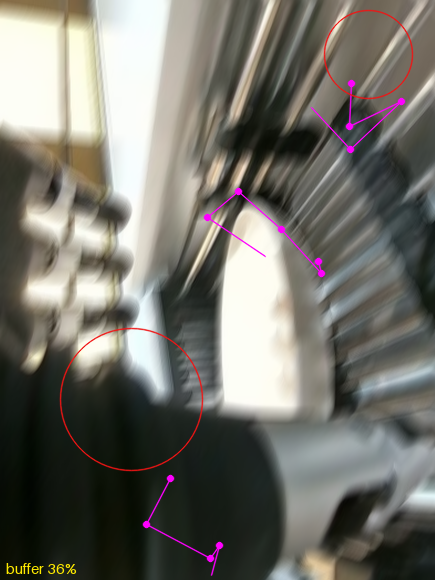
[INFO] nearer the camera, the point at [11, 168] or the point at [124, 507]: point at [124, 507]
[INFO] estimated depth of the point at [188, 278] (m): 0.314
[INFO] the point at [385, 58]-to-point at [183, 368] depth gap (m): 0.141
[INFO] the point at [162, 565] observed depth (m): 0.046
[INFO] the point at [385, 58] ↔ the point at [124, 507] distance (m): 0.191
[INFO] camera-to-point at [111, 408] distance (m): 0.057
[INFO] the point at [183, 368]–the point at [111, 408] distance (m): 0.241
